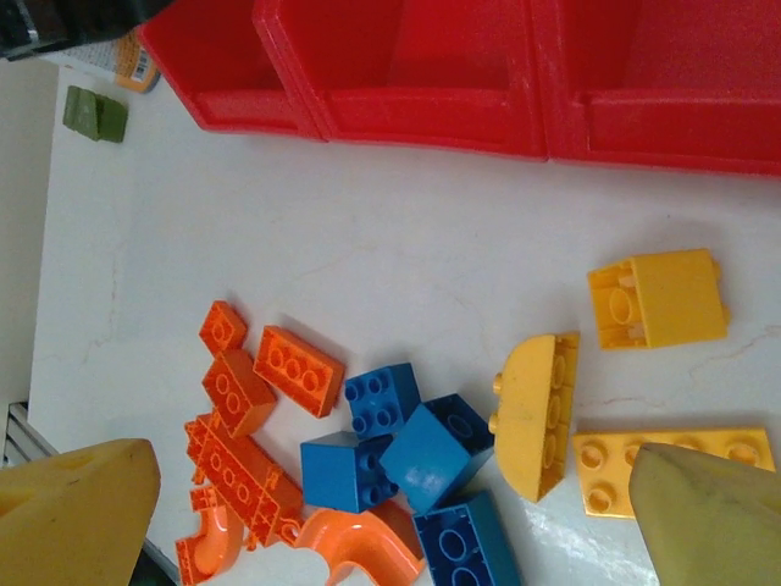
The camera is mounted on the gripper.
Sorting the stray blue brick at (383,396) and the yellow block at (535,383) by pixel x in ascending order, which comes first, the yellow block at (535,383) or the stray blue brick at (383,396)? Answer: the stray blue brick
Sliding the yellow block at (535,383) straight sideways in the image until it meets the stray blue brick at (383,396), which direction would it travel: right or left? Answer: left
